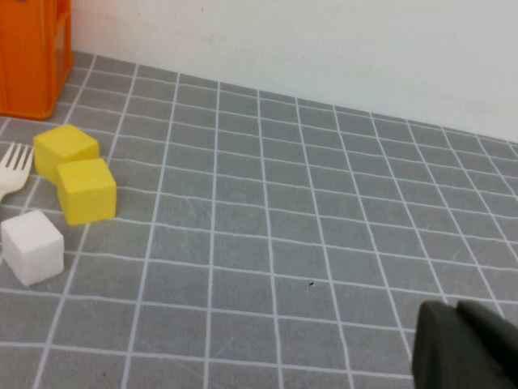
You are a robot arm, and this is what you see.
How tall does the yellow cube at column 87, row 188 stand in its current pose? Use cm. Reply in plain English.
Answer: I'd say 3.6 cm.
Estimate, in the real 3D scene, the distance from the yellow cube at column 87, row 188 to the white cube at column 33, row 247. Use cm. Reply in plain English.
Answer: Somewhere around 6.6 cm.
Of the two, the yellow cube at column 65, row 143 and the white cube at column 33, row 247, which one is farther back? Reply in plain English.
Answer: The more distant is the yellow cube.
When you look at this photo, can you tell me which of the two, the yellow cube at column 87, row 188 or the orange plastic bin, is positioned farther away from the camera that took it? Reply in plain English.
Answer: The orange plastic bin is more distant.
